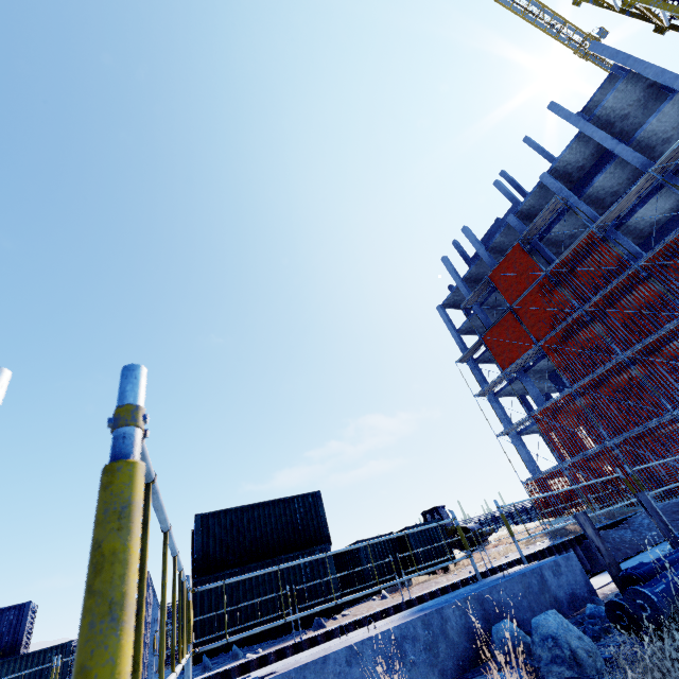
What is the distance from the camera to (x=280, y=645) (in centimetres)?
1090

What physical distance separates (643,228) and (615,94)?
983 centimetres

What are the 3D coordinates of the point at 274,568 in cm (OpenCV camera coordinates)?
(-77, 270, 400)

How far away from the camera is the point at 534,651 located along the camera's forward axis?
8.65ft

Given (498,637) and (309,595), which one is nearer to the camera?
(498,637)

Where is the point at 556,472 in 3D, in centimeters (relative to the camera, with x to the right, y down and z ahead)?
(1750, 1074, 2739)

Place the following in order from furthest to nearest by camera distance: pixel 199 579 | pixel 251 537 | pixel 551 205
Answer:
pixel 551 205 > pixel 251 537 > pixel 199 579

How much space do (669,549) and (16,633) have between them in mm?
31424

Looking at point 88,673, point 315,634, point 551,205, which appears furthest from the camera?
point 551,205

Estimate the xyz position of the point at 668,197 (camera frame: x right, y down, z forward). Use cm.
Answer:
(2186, -940, 2253)

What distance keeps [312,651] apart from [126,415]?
3.88 meters

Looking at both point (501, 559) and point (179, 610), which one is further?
point (501, 559)

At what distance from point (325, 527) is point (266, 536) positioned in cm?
287

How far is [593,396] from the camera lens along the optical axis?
75.5 feet

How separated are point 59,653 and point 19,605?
12.6ft

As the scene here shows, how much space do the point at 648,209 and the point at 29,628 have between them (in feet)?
157

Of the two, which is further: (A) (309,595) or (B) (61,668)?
(B) (61,668)

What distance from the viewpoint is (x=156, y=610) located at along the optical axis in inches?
573

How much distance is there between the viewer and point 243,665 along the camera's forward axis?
9.31 meters

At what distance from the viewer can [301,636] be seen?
10406 mm

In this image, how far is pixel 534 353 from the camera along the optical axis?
91.6 ft

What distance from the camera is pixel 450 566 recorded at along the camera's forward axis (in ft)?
54.1

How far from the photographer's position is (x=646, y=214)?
23.3 metres
